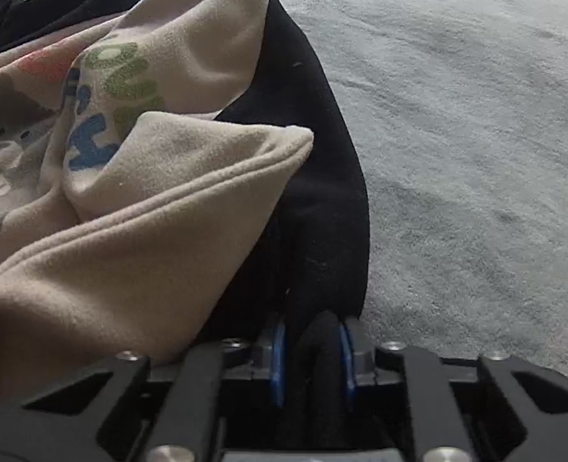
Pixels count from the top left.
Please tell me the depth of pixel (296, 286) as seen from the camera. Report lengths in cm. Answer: Approximately 14.3 centimeters
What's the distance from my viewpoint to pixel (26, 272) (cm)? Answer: Approximately 10.8 centimeters
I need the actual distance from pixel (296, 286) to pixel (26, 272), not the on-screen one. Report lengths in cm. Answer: Approximately 7.8 centimeters
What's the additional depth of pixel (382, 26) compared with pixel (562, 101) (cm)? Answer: Approximately 4.1 centimeters
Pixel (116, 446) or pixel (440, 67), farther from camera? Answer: Pixel (440, 67)
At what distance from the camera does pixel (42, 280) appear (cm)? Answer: Approximately 10.8 centimeters
